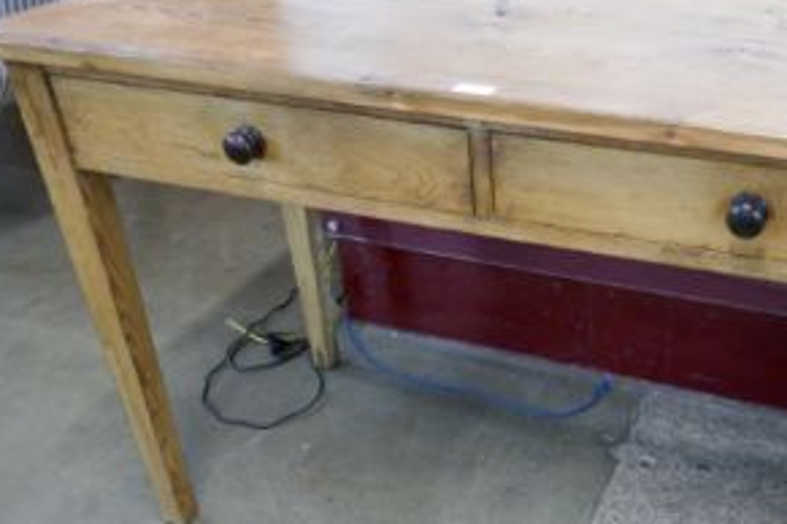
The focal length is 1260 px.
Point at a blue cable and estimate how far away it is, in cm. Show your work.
Pixel: (466, 387)
Endpoints: (352, 349), (588, 411)
Apparent size = √((588 - 352)² + (411 - 349)²) = 244 px
Physical size ≈ 38.4 cm
Distance = focal length × physical size / apparent size = 1260 × 38.4 / 244 = 198.3 cm
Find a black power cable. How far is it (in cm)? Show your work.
Pixel: (260, 365)
Endpoints: (228, 422), (298, 290)
Apparent size = √((298 - 228)² + (422 - 290)²) = 149 px
Physical size ≈ 24.6 cm
Distance = focal length × physical size / apparent size = 1260 × 24.6 / 149 = 208.0 cm
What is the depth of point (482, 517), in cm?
172.0
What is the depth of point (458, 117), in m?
1.22
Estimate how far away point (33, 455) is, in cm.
184.5
